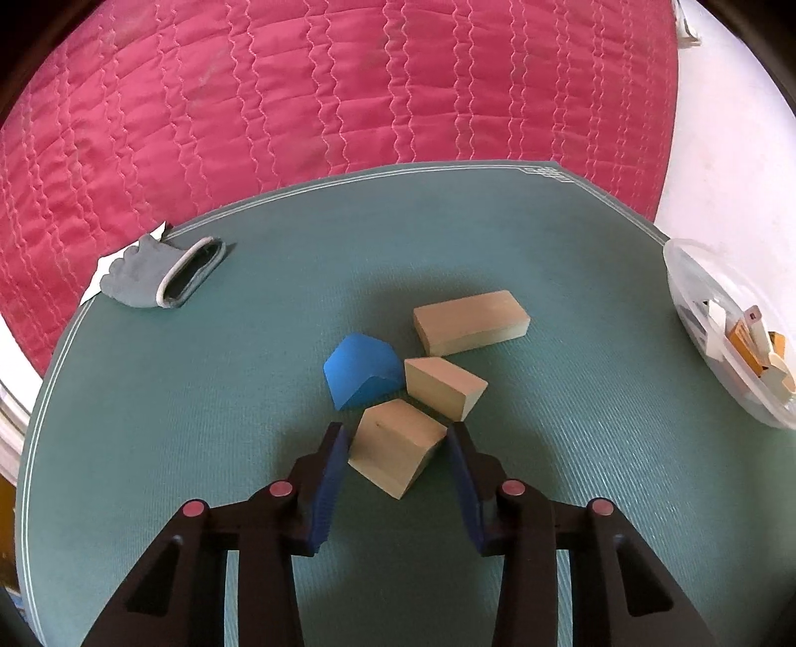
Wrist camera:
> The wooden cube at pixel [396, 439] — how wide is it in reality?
Roughly 3.1 cm
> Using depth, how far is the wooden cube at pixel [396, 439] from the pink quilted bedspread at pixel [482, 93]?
Roughly 49.8 cm
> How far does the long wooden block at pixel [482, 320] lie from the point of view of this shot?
Roughly 15.8 cm
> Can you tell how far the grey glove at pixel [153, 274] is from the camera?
Roughly 21.5 cm
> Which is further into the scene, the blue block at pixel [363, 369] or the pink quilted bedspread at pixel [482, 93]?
The pink quilted bedspread
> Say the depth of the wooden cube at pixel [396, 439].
Roughly 11.2 cm
